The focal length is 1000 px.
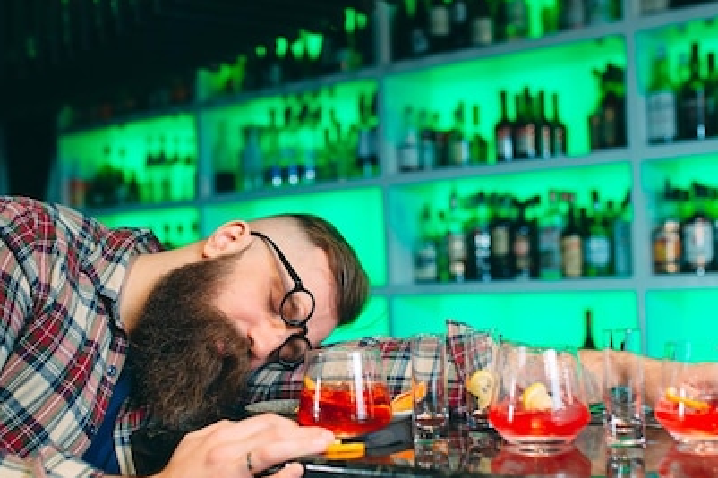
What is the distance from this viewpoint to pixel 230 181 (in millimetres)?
4218

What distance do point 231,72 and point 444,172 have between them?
1.31m

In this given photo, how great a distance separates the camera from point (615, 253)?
3194 millimetres

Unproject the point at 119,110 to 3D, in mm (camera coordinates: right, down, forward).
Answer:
(-1115, -599, 4653)

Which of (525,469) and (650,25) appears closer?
(525,469)

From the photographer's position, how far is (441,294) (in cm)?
353

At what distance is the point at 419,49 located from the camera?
3563mm

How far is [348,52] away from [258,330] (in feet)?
7.97

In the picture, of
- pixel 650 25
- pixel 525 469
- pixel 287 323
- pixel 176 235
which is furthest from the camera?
pixel 176 235

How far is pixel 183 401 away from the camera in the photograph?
148 cm

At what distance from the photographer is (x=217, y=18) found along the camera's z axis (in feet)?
9.88

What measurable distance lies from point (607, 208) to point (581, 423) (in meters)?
2.25

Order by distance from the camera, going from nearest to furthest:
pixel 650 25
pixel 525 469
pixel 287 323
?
pixel 525 469
pixel 287 323
pixel 650 25

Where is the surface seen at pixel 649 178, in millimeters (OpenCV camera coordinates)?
(861, -180, 3030)

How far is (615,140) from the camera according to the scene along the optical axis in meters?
3.19

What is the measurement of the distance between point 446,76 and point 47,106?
163 cm

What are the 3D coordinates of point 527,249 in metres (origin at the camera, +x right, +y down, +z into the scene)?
(0.55, 0.04, 3.33)

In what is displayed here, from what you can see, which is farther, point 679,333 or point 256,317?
point 679,333

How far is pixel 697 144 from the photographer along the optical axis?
9.59 ft

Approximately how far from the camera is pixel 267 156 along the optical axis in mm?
4143

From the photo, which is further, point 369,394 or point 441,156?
point 441,156

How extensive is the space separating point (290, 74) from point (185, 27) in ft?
3.46

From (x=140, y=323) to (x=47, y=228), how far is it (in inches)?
8.2
